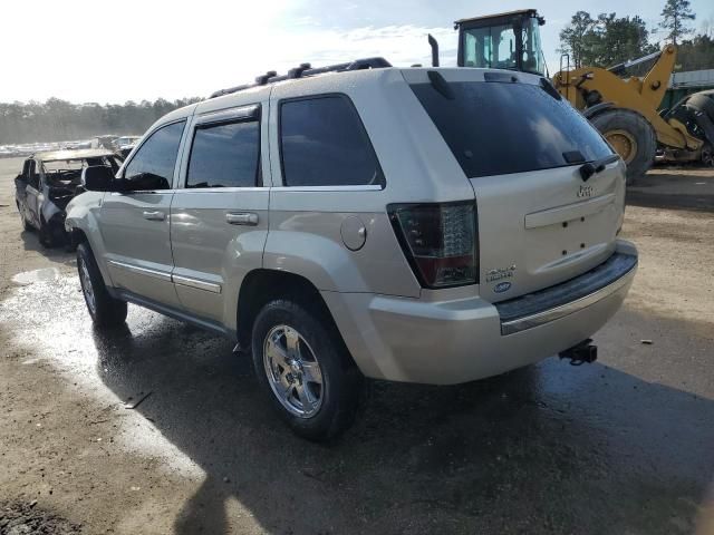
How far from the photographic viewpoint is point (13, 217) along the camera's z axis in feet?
49.0

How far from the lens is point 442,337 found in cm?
246

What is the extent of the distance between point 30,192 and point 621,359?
11118mm

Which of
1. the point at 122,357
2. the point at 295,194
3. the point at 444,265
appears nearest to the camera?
the point at 444,265

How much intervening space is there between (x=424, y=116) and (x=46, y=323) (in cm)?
500

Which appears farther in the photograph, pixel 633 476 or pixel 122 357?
pixel 122 357

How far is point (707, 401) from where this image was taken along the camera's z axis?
11.3ft

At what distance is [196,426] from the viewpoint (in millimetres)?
3588

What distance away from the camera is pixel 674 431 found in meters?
3.13

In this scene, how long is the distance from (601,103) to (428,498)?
40.5 ft

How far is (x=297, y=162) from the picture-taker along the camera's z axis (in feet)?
10.0

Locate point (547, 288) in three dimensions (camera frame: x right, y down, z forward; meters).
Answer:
(0.97, 0.10, 2.85)

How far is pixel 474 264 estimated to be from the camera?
2.52m

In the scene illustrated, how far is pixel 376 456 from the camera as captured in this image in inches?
122

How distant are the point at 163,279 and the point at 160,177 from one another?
2.45ft

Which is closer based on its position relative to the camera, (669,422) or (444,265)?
(444,265)

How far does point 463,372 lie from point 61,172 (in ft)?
35.1

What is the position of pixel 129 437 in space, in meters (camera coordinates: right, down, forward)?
(-1.43, 1.07, 3.52)

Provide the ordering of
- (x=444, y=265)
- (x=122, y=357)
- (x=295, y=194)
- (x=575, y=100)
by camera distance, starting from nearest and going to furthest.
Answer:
(x=444, y=265), (x=295, y=194), (x=122, y=357), (x=575, y=100)

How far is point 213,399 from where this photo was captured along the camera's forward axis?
3.93m

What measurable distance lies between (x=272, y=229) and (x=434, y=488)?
5.19ft

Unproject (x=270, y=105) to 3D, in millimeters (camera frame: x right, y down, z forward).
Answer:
(-502, -942, 3250)

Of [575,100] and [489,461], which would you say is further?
[575,100]
